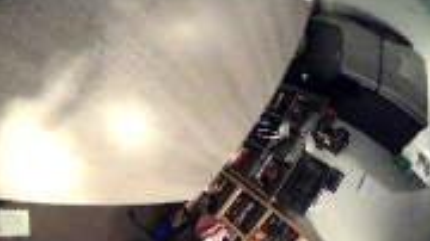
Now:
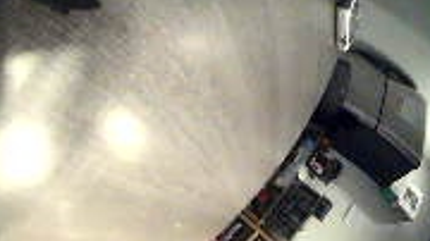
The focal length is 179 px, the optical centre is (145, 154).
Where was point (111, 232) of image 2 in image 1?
[67, 139]
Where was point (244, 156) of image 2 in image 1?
[189, 87]
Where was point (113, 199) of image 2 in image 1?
[61, 103]
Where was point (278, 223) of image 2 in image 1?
[290, 199]
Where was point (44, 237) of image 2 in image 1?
[17, 133]
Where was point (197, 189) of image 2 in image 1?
[141, 111]
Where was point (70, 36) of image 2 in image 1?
[24, 8]
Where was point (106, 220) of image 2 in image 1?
[60, 124]
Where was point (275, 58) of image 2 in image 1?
out of view
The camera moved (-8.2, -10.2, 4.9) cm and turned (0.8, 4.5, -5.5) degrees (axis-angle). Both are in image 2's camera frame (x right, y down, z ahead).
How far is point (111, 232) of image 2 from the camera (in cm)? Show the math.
In image 1: (67, 139)
Lens distortion: too large to triangulate
Depth ≈ 16.3 cm
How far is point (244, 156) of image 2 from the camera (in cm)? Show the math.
In image 1: (189, 87)
Lens distortion: too large to triangulate
Depth ≈ 23.5 cm
